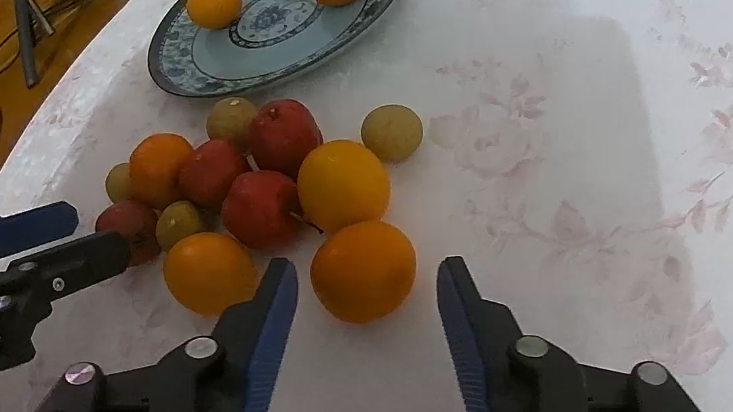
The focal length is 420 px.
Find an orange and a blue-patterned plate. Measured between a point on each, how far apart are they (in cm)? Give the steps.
Orange: pixel (366, 267), depth: about 12.4 cm
Blue-patterned plate: pixel (283, 31), depth: about 24.1 cm
Offset in the image plane: about 12.2 cm
Depth offset = 24.1 - 12.4 = 11.7 cm
Distance = sqrt(offset in the image plane^2 + depth offset^2) = sqrt(12.2^2 + 11.7^2) = 16.9 cm
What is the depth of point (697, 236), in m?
0.121
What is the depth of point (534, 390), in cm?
6.5
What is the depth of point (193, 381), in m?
0.064
